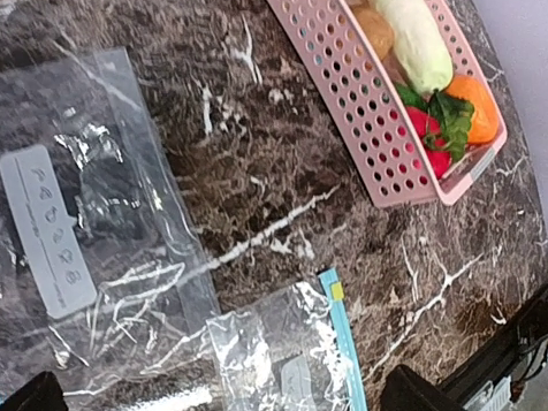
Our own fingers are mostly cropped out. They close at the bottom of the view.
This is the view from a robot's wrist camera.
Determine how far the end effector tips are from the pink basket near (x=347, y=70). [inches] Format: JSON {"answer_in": 11.5}
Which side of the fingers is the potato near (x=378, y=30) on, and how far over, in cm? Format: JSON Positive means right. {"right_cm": 15.1}
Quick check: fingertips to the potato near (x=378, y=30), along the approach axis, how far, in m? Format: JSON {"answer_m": 0.306}
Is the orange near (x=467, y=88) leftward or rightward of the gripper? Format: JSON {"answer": "right"}
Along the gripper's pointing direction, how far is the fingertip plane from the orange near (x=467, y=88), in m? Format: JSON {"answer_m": 0.294}
